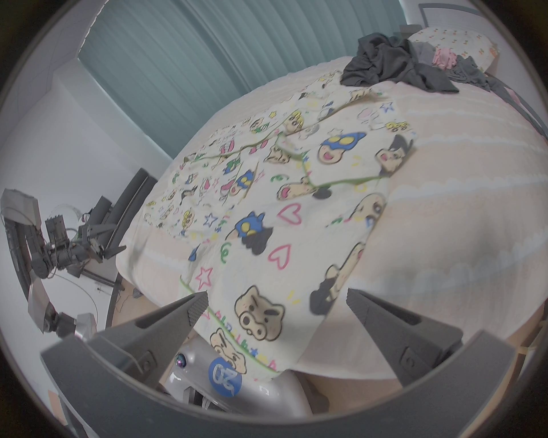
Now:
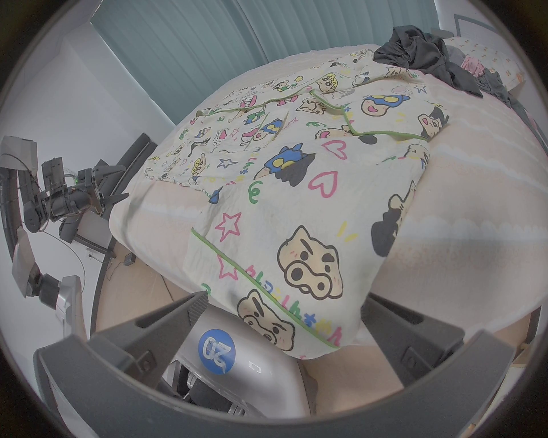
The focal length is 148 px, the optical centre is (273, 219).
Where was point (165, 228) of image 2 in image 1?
[165, 278]
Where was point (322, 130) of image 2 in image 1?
[284, 186]
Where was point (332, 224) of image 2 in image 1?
[280, 288]
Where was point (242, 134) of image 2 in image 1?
[221, 187]
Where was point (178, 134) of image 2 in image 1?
[171, 177]
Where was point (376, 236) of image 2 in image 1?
[313, 301]
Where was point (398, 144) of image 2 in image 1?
[355, 190]
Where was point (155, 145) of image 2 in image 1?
[153, 179]
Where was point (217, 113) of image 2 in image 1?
[202, 160]
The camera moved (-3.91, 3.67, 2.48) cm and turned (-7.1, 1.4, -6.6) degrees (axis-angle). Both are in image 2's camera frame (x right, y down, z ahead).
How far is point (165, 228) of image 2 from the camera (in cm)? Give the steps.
In image 1: (165, 278)
Lens distortion: too large to triangulate
Depth ≈ 17.6 cm
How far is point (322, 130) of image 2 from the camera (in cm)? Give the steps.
In image 1: (284, 186)
Lens distortion: too large to triangulate
Depth ≈ 13.6 cm
